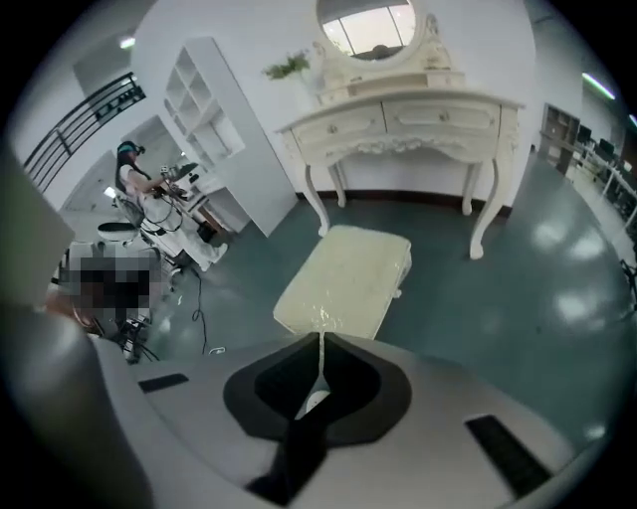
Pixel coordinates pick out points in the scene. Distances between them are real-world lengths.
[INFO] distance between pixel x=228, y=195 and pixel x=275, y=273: 1177 mm
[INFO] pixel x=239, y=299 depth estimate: 1059 mm
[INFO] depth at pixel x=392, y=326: 635 mm
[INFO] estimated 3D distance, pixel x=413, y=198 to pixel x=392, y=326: 941 mm
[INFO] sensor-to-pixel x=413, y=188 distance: 952 mm
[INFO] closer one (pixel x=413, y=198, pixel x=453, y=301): pixel x=453, y=301
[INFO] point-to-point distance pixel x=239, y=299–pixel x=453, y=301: 1371 mm
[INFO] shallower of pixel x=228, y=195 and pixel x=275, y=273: pixel x=275, y=273
